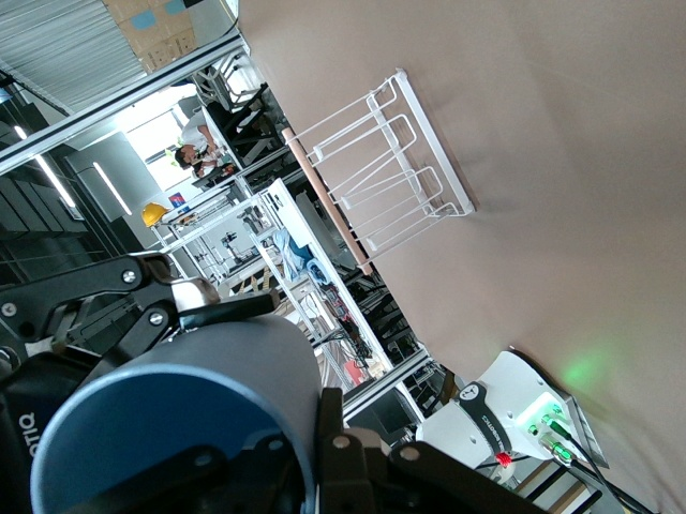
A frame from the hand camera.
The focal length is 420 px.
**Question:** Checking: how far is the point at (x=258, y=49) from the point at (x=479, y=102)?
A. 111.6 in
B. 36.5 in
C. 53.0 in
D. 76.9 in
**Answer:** B.

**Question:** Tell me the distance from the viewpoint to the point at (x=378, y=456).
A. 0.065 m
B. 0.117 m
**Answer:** B.

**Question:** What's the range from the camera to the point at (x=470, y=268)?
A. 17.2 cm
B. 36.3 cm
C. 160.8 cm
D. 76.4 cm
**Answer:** D.

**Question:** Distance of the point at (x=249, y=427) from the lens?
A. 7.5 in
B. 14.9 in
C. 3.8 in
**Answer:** A.

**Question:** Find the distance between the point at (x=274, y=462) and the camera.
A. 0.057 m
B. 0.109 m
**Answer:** B.

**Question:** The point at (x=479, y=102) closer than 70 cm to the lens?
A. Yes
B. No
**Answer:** A.

